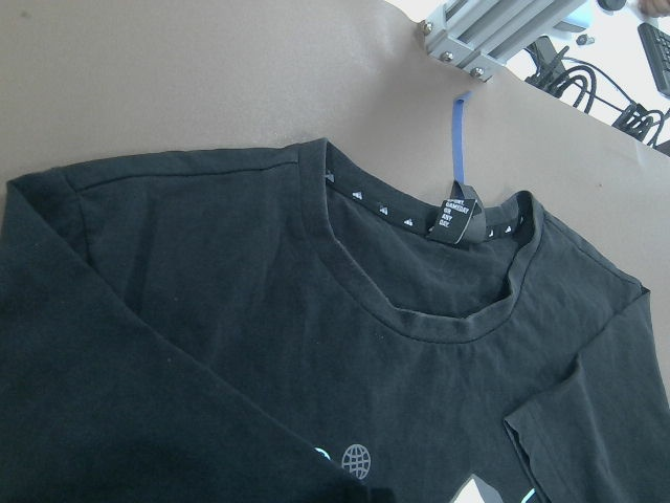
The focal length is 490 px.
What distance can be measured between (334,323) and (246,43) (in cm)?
17.5

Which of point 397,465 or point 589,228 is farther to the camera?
point 589,228

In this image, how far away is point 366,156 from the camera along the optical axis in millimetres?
321

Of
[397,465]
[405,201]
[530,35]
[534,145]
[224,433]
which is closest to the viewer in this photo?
[224,433]

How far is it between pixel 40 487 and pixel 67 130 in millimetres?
153

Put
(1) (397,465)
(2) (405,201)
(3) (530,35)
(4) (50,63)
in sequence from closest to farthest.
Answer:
1. (4) (50,63)
2. (1) (397,465)
3. (2) (405,201)
4. (3) (530,35)

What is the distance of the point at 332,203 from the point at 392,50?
5.69 inches

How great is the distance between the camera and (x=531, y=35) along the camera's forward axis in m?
0.355

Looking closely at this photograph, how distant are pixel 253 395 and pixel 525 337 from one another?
0.202m

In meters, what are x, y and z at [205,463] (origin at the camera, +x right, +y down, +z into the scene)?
(-0.054, 0.087, 0.202)

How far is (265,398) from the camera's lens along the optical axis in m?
0.237

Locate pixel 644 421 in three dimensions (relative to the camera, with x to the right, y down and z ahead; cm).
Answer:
(23.9, 13.0, 37.5)

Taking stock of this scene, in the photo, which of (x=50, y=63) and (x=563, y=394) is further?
(x=563, y=394)

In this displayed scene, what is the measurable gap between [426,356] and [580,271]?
0.187 metres

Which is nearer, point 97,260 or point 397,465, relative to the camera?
point 97,260

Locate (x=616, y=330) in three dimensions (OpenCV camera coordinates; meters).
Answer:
(0.229, 0.062, 0.397)

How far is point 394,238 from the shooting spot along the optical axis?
307 millimetres

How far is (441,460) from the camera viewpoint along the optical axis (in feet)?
0.918

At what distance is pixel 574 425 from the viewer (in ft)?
1.085

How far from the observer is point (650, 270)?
0.467 m

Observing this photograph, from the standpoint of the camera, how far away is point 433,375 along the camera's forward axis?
292 millimetres

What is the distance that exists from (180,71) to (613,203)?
410 millimetres

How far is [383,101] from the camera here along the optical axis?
0.342 meters
